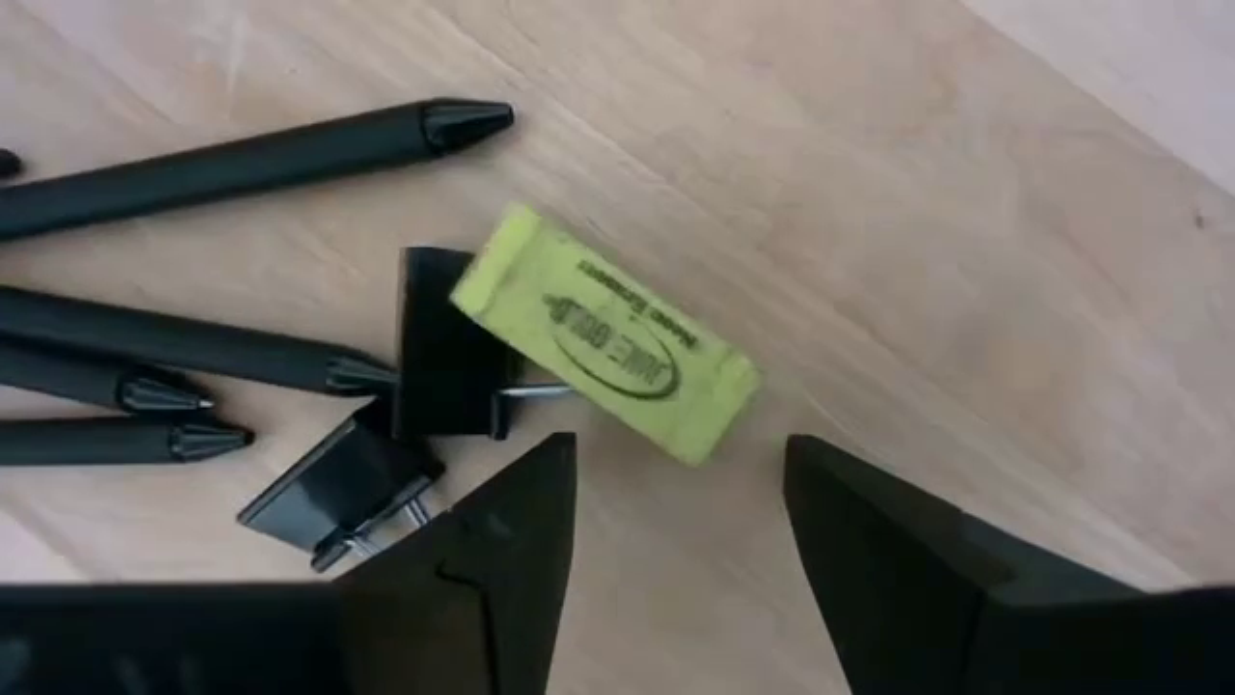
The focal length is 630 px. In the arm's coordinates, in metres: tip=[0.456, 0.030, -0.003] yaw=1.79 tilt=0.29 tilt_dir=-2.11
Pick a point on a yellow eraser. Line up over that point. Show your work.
Yellow eraser: pixel (603, 361)
Where the gripper would land: (681, 455)
Offset right in the picture: about -0.013 m
Offset up in the picture: about 0.017 m
Picture right, in the arm's axes = (cos(yaw), sin(yaw)) = (cos(1.79), sin(1.79)) = (-0.217, 0.976)
Picture up, in the arm's axes = (-sin(yaw), cos(yaw)) = (-0.976, -0.217)
Move = offset right * picture right + offset up * picture up = -0.013 * (-0.217, 0.976) + 0.017 * (-0.976, -0.217) = (-0.014, -0.016) m
Target = tip + move = (0.456, 0.030) + (-0.014, -0.016) = (0.442, 0.014) m
Length of the move = sqrt((-0.014)^2 + (-0.016)^2) = 0.021 m
Lined up already (within 0.02 m)? 0.021 >= 0.02, so no
